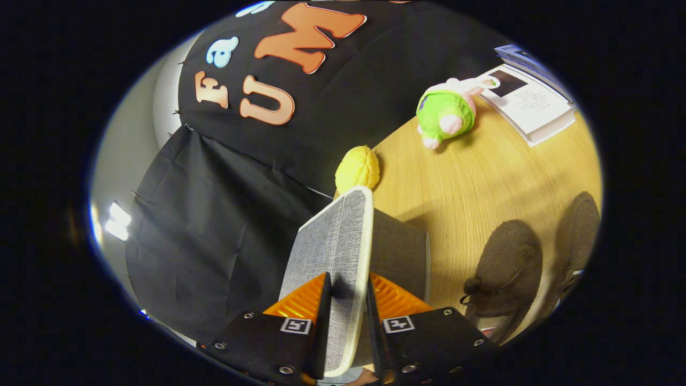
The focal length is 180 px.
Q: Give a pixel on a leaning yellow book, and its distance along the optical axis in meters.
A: no leaning yellow book in this image
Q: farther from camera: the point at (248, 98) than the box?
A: yes
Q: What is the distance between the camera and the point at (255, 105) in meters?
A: 0.627
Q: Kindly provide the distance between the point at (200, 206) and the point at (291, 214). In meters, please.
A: 0.593
